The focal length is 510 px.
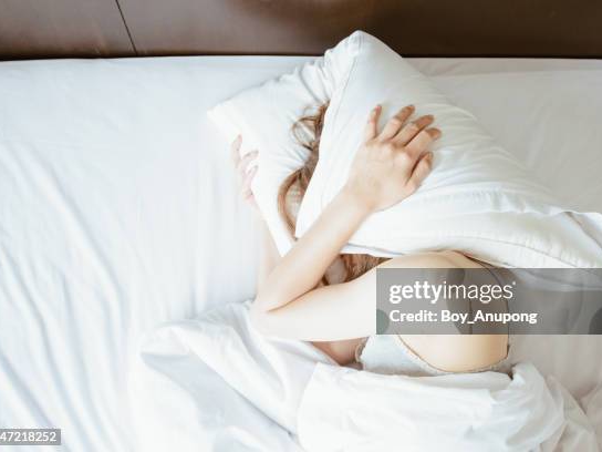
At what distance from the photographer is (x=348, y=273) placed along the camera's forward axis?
0.84 meters

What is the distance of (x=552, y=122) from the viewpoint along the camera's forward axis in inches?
41.2

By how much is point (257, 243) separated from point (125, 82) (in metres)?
0.45

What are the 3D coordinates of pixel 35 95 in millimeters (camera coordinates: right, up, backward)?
(-540, 265, -1063)

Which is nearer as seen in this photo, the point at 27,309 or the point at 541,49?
the point at 27,309

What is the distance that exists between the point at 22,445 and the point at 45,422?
43 millimetres

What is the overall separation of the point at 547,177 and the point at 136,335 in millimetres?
826

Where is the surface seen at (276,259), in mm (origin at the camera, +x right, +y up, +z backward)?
(-44, -60, -914)

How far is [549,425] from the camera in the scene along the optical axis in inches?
27.6

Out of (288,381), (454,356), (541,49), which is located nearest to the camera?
(454,356)

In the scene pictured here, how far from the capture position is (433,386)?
656 millimetres

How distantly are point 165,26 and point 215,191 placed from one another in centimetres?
39

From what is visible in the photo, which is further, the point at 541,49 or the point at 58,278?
the point at 541,49

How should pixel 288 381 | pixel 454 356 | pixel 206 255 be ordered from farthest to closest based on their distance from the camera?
pixel 206 255, pixel 288 381, pixel 454 356

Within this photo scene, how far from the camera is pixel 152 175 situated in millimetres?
1000

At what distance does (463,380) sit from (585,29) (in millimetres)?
894

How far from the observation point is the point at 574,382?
2.91 ft

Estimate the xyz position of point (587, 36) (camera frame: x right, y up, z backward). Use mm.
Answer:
(643, 427, -1137)

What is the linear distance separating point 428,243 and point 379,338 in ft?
0.52

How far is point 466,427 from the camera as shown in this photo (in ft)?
2.13

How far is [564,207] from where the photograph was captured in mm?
664

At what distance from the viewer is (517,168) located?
2.31 feet

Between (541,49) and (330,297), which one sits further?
(541,49)
